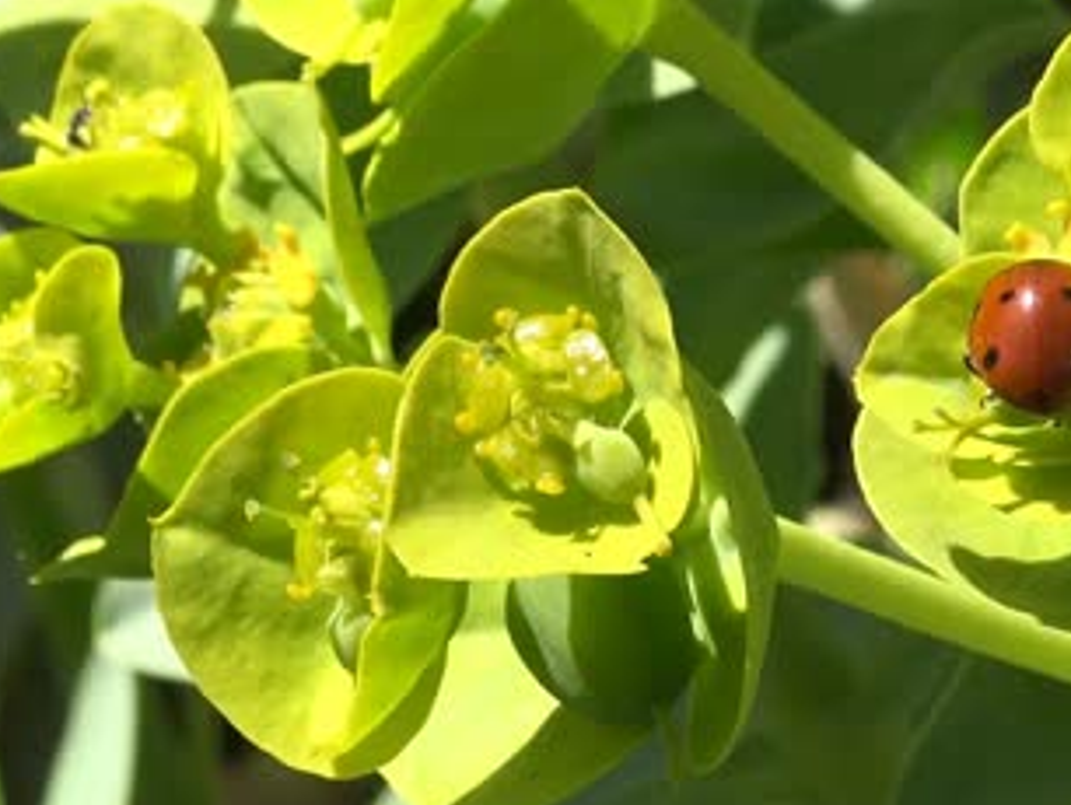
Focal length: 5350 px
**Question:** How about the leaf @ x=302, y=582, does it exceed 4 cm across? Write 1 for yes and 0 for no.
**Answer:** 0

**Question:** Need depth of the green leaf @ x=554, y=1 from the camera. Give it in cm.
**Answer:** 23.6

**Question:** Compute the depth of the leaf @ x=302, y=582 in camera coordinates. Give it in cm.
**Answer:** 22.0

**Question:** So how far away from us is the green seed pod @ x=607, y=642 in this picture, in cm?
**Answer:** 21.6

